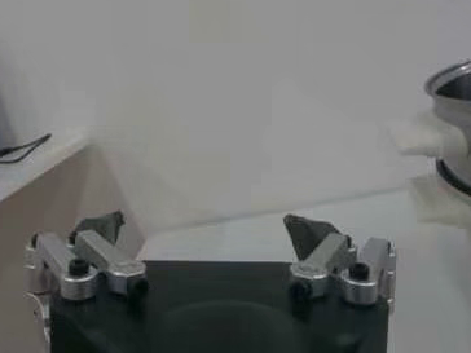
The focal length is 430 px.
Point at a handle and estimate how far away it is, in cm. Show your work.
Pixel: (426, 137)
Edge pixels: (390, 133), (463, 133)
Size in the image = 463 − 390 = 73 px
Physical size ≈ 5.8 cm
Depth = focal length × physical size / size in the image = 430 × 5.8 / 73 = 34.2 cm
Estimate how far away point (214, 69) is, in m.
0.71
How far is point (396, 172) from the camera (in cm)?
68.7
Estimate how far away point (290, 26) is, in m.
0.68
